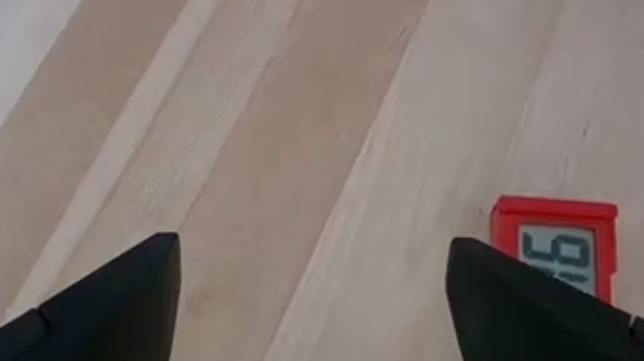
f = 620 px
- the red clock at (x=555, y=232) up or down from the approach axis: down
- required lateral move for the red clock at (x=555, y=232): right
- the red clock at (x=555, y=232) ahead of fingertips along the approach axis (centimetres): 7.4
